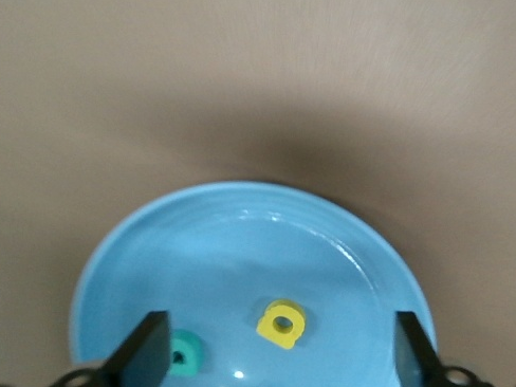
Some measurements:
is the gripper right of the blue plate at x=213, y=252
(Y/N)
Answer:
Y
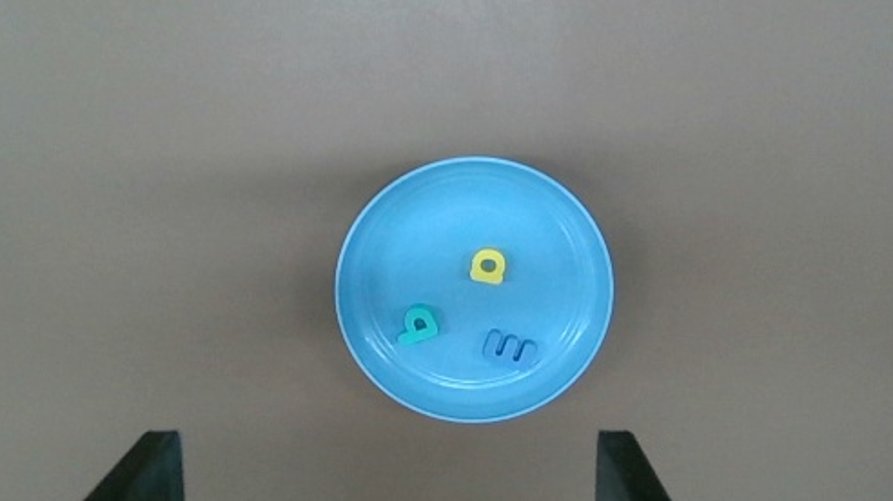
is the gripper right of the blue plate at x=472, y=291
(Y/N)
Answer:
N
